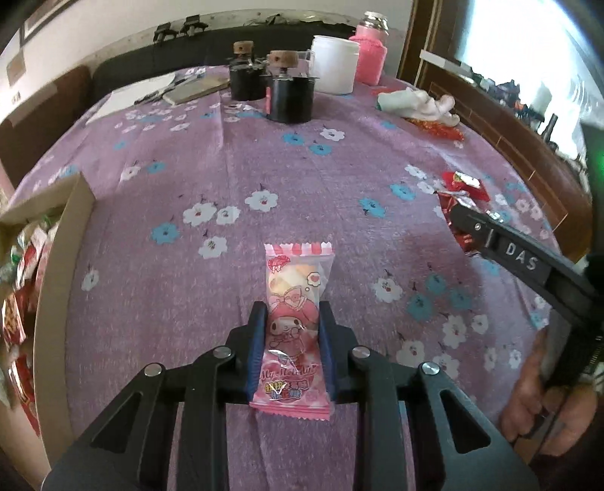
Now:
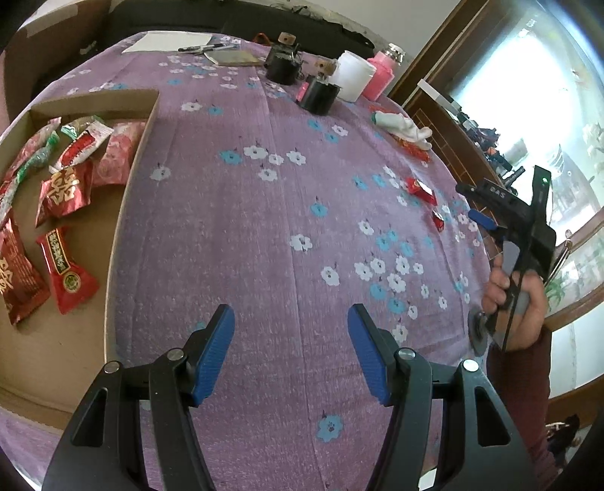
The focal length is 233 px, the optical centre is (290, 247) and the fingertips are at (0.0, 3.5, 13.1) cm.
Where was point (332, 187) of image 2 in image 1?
[323, 232]
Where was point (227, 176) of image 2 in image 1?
[157, 267]
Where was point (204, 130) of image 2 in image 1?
[139, 201]
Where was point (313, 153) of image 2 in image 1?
[290, 184]
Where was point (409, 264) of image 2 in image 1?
[466, 324]
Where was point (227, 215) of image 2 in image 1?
[156, 331]
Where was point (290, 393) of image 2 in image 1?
out of view
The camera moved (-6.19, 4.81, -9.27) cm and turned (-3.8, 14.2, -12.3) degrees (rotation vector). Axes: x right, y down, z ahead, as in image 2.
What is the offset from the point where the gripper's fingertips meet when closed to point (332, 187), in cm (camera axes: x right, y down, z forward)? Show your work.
In image 1: (323, 232)
Lens distortion: small
Without the rotation = (323, 232) rotated by (3.8, -14.2, 12.3) degrees = (270, 218)
Parallax in x = 270 − 332 = -62 px
Pixels from centre = 270 − 290 = -20 px
Depth = (focal length × move right − pixels from centre × move ahead) / parallax = (233 × (-6.19) − (-20) × (-9.27)) / (-62) = (-1442.27 − 185.4) / (-62) = -1627.67 / (-62) = 26.3 cm
Right of the camera ≈ 4.8 cm
Down from the camera ≈ -7.1 cm
Offset = (right, down, depth) − fingertips = (4.8, -7.1, 26.3) − (0.0, 3.5, 13.1) = (4.8, -10.6, 13.2) cm
Between the fingers? no
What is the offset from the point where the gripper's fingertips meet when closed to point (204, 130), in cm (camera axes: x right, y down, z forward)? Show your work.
In image 1: (139, 201)
Lens distortion: too large to triangulate
Estimated depth ≈ 22.3 cm
Right of the camera ≈ -9.6 cm
Down from the camera ≈ -13.1 cm
Offset = (right, down, depth) − fingertips = (-9.6, -13.1, 22.3) − (0.0, 3.5, 13.1) = (-9.6, -16.6, 9.2) cm
Between the fingers? no
